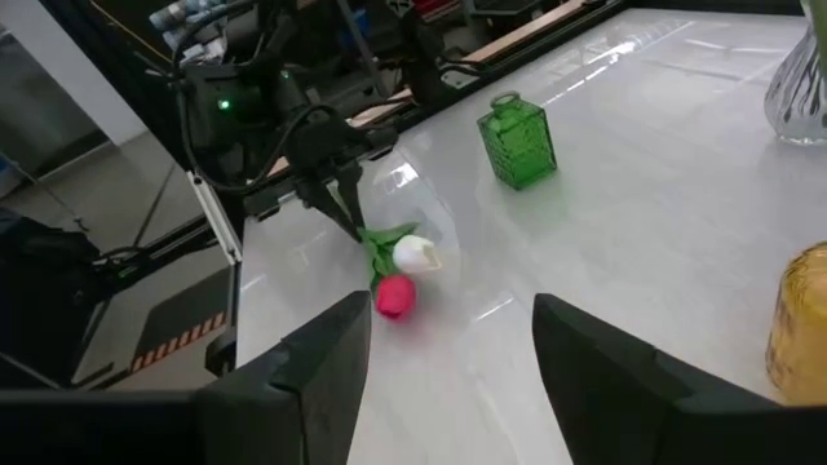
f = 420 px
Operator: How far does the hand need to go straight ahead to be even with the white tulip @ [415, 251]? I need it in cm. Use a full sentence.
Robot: In the pointing direction, the distance still to close between the jaws and the white tulip @ [415, 251] is 24.0 cm.
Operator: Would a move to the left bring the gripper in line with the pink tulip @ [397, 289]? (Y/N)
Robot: Y
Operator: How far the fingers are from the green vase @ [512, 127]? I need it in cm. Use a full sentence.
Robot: Measured from the fingertips, the green vase @ [512, 127] is 32.4 cm away.
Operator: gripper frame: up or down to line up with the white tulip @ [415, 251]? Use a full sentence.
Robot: To aim directly at the white tulip @ [415, 251], the end effector must shift, in its own frame, down.
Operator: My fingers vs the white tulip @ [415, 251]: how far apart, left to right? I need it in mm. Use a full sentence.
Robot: Seen from the wrist camera, the white tulip @ [415, 251] is offset from the fingertips by 11 mm to the left.
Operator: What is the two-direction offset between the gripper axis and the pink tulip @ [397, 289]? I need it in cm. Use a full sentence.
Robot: In the tool frame, pointing the fingers straight at the pink tulip @ [397, 289] calls for a shift of 2.6 cm to the left and 10.8 cm down.
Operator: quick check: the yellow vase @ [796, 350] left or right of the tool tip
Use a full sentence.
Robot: In the photo, the yellow vase @ [796, 350] is found to the right of the gripper.
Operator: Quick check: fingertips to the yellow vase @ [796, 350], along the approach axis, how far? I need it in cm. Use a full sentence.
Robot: Along the tool axis, the yellow vase @ [796, 350] sits beyond the tool tip by 6.3 cm.
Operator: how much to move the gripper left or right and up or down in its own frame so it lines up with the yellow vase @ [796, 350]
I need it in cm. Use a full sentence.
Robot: The sideways and vertical offset from the gripper's axis to the yellow vase @ [796, 350] is 16.3 cm to the right and 6.0 cm down.
